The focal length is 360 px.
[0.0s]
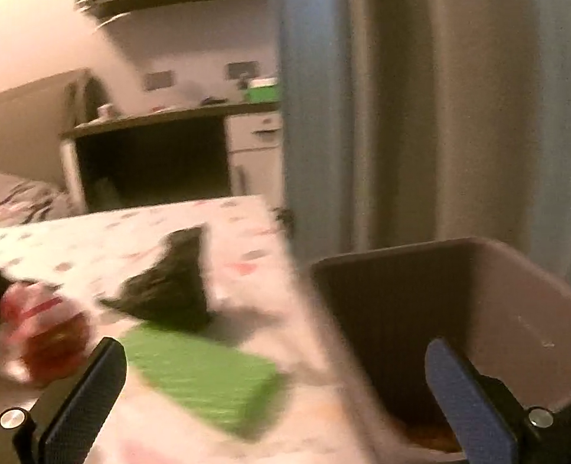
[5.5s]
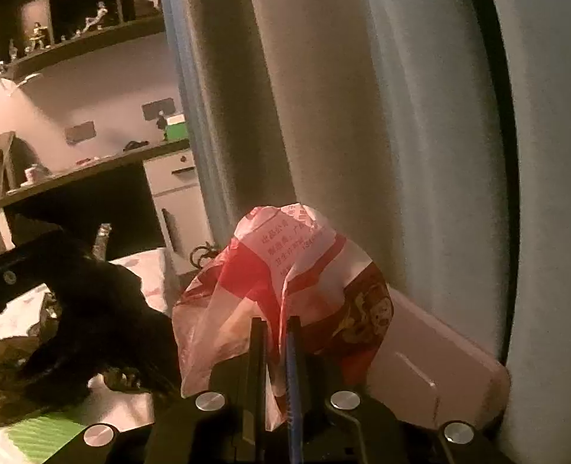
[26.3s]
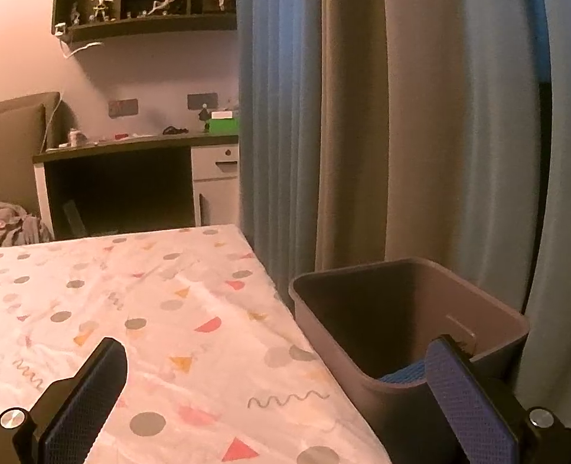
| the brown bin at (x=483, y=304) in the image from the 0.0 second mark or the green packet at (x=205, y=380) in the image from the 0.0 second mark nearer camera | The green packet |
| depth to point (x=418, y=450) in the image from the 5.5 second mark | 0.070 meters |
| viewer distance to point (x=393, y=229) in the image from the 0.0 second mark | 0.501 meters |
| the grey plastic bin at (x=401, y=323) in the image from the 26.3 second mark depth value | 0.537 meters |
